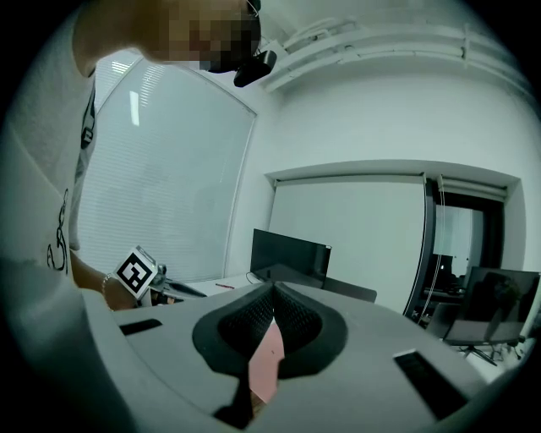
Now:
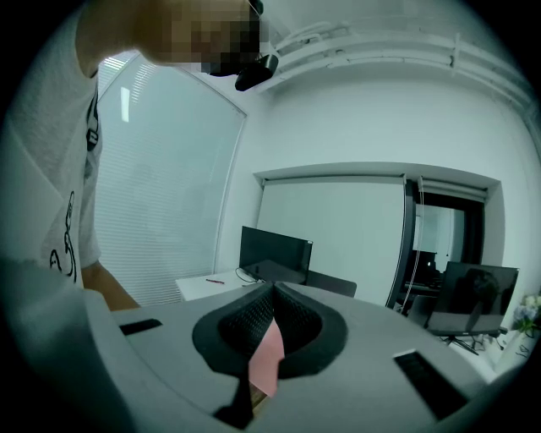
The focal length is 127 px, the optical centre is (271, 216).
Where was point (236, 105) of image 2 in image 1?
[246, 104]
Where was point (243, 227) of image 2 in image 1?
[255, 230]
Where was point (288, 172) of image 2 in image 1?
[301, 172]
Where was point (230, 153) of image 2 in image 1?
[240, 153]
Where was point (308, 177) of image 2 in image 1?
[322, 177]
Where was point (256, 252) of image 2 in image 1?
[267, 256]
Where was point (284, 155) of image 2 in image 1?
[297, 154]
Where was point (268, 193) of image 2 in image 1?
[280, 194]
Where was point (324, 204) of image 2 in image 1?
[340, 205]
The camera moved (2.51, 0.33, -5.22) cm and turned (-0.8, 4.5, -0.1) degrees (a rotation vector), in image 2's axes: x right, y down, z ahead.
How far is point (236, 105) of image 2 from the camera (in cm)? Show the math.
In image 1: (246, 104)
Lens distortion: too large to triangulate
Estimated depth ≈ 107.2 cm
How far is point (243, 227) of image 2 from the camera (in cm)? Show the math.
In image 1: (255, 230)
Lens distortion: small
With the camera's turn undone = (255, 230) rotated by (0.8, -4.5, 0.1) degrees = (245, 228)
Disparity in x = 245 − 243 = 2 px, too small to triangulate
Estimated depth ≈ 107.0 cm
